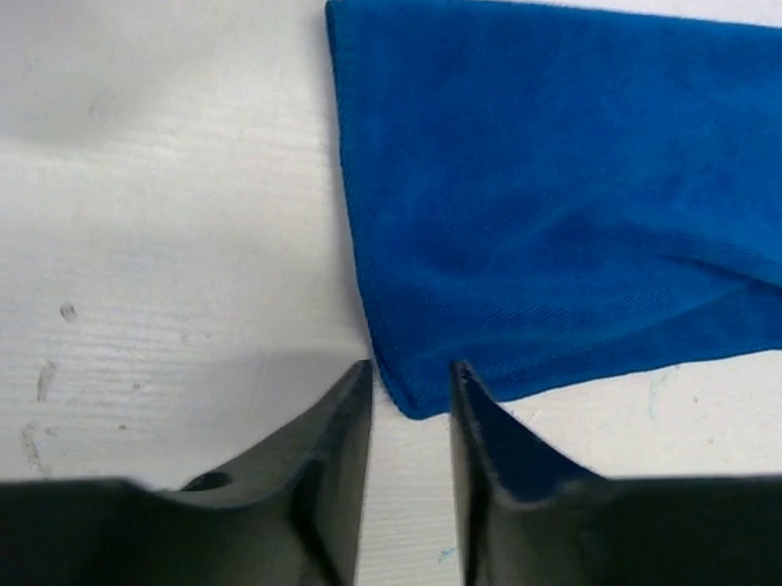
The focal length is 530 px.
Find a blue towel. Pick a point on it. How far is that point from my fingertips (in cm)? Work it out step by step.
Where the fingertips would meet: at (412, 366), depth ≈ 14.8 cm
Blue towel: at (590, 194), depth ≈ 20.3 cm
Forward = object depth - fingertip depth = 20.3 - 14.8 = 5.5 cm
Right of the fingertips ≈ 6.6 cm
Down from the fingertips ≈ -5.7 cm
Distance = √(forward² + right² + down²) = √(5.5² + 6.6² + (-5.7)²) = 10.3 cm
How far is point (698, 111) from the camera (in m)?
0.215
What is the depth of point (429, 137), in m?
0.185
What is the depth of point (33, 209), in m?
0.153
